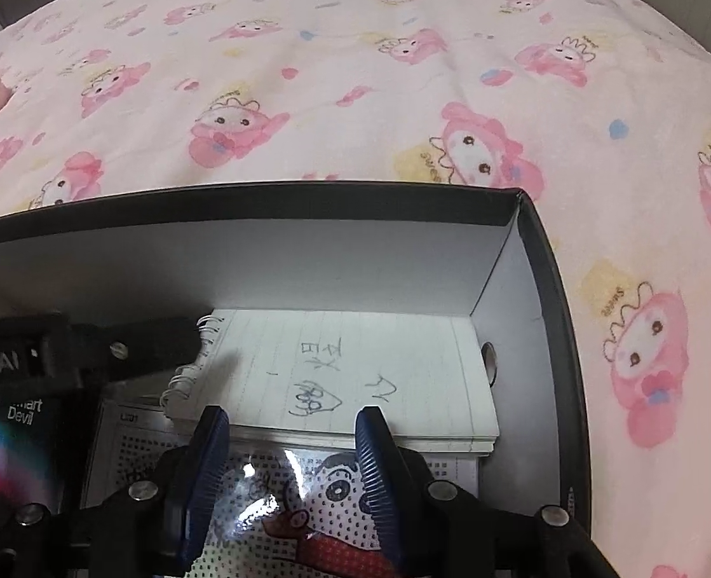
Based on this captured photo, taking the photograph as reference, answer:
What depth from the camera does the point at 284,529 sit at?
0.120 m

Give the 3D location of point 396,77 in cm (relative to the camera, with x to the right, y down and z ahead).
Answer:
(3.9, -17.0, 28.4)

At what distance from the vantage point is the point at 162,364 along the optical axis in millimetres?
123

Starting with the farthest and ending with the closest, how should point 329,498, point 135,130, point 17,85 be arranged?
point 17,85 → point 135,130 → point 329,498

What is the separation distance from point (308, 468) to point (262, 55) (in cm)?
35.8

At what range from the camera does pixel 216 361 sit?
0.502 feet

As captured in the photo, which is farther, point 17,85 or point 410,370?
point 17,85

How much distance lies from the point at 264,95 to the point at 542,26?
0.937 feet

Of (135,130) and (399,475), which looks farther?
(135,130)

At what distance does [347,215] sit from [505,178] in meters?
0.126

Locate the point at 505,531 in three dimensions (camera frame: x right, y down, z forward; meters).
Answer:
(0.036, 0.052, 0.071)

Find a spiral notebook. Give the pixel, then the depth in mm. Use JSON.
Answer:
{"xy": [359, 369], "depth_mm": 152}

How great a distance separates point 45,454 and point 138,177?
197mm

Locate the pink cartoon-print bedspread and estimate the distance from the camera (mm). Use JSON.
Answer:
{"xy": [359, 70], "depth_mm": 300}

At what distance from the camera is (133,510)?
0.062 metres

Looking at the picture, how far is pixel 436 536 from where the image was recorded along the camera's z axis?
69 mm

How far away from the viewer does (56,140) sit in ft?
0.900

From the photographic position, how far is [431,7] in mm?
396

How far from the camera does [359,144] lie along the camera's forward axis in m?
0.236
